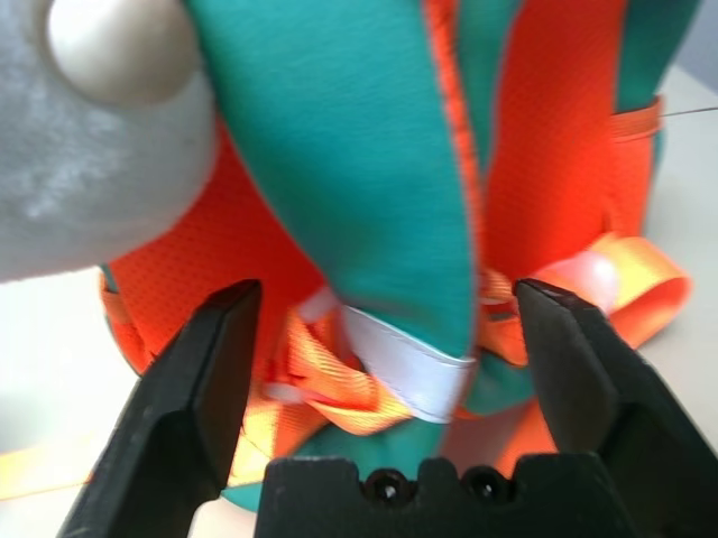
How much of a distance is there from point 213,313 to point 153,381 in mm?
22

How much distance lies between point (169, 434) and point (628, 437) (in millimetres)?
78

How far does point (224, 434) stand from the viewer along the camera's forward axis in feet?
0.295

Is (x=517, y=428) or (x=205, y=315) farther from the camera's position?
(x=517, y=428)

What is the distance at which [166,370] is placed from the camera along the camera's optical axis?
0.270 ft

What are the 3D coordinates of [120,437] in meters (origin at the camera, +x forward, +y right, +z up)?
(0.068, -0.036, -0.027)

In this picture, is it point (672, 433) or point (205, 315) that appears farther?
point (205, 315)

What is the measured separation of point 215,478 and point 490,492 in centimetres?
5.1

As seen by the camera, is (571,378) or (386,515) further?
(571,378)

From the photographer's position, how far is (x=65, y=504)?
21.8 cm

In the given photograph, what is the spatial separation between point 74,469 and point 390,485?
0.781ft

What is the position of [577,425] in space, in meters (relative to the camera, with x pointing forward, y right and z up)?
(0.087, 0.044, -0.031)

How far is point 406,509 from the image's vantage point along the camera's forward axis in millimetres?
58

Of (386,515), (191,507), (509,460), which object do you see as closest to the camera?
(386,515)

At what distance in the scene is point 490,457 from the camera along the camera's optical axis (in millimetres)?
202

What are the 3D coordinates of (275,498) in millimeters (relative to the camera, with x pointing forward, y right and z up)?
(60, -11, -32)

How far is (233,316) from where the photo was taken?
0.101m

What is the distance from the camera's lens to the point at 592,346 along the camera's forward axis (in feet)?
0.279

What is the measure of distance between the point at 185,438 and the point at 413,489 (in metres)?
0.040

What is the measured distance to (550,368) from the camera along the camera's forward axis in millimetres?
100

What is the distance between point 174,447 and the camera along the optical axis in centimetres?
7.5

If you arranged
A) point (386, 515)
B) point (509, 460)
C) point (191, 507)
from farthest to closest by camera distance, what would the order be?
1. point (509, 460)
2. point (191, 507)
3. point (386, 515)
